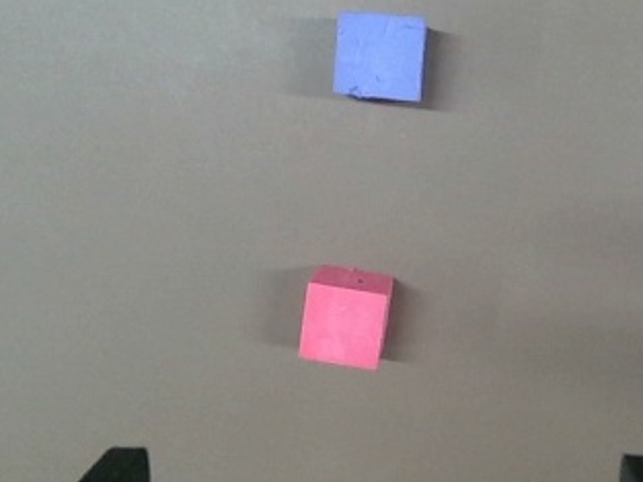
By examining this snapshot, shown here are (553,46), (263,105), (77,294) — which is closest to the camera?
(553,46)

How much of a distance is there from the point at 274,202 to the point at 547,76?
0.238 metres

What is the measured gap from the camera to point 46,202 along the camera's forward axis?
2.225ft

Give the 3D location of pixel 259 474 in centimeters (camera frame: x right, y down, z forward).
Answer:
(-5.0, 19.6, 69.3)

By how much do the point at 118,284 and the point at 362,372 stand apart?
212mm

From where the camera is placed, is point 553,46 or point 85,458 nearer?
point 553,46

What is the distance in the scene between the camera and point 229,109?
2.103 feet

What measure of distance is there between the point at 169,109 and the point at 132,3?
8.7 centimetres

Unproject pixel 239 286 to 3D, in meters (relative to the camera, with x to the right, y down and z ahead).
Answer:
(-0.065, 0.036, 0.666)

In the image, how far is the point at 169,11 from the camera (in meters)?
0.634

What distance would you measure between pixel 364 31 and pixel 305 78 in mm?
85

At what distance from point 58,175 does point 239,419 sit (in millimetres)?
248

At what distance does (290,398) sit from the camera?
67.7 centimetres

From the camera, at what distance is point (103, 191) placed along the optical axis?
26.34 inches

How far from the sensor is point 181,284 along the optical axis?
0.673 m

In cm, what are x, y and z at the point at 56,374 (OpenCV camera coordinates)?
(-21.7, 11.0, 70.4)

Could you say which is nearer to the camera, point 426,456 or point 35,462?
point 426,456

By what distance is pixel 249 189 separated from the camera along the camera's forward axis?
650mm

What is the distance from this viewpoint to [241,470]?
2.281 feet

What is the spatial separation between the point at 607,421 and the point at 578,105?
26.1cm

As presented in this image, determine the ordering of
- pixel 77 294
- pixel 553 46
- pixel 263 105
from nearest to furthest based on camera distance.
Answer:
pixel 553 46, pixel 263 105, pixel 77 294

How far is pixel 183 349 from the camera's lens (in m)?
0.683
